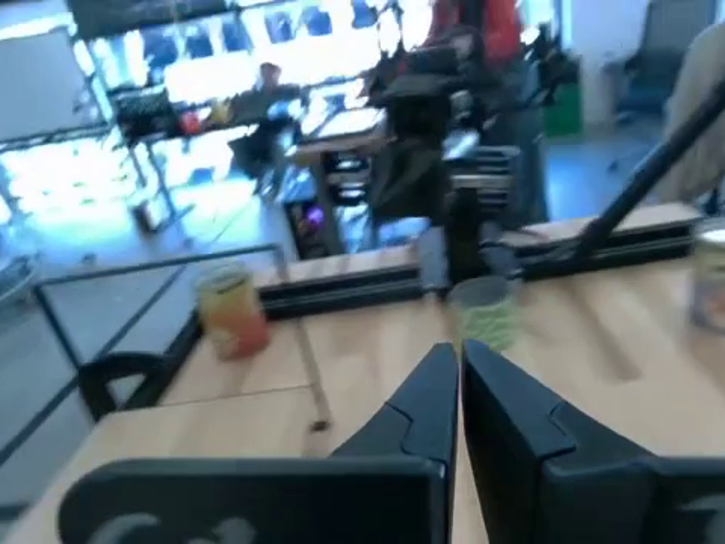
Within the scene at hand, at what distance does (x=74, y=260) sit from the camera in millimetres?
3470

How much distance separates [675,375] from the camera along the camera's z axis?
15.88 inches

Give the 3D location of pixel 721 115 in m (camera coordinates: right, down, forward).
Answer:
(0.406, -0.178, 0.514)

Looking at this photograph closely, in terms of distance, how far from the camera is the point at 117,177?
361.0cm

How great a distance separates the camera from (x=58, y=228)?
3.800m

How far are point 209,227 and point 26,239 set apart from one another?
1.370 meters

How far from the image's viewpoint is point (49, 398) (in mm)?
2148

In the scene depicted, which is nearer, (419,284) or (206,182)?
(419,284)

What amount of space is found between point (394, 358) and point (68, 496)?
19.31 inches

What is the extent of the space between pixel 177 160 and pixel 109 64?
2.680ft

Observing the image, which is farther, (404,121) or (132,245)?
(132,245)

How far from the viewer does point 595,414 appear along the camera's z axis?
0.386 meters

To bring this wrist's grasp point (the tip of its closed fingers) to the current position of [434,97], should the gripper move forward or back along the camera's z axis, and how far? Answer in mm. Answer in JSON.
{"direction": "forward", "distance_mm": 318}

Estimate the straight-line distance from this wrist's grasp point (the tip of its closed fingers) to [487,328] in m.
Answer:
0.391

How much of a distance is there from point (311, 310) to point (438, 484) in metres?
0.619

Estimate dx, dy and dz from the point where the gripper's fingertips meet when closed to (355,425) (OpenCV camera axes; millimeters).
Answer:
(-26, 118, 332)

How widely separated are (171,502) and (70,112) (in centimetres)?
409.6

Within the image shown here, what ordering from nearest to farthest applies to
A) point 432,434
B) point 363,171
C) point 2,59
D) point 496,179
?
point 432,434 → point 496,179 → point 363,171 → point 2,59

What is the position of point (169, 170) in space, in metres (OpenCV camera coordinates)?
(-1.337, -0.714, 3.567)

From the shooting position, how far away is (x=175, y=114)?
11.285 ft

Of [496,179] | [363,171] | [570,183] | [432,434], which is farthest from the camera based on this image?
[570,183]

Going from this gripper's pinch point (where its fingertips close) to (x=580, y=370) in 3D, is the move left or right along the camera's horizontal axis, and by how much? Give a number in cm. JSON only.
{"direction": "right", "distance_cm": 18.3}

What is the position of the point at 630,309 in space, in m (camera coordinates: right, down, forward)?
(0.293, 0.040, 0.507)

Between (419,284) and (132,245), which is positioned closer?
(419,284)

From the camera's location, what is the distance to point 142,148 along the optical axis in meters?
3.523

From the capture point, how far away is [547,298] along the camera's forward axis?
0.562 meters

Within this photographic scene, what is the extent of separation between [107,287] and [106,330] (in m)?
0.643
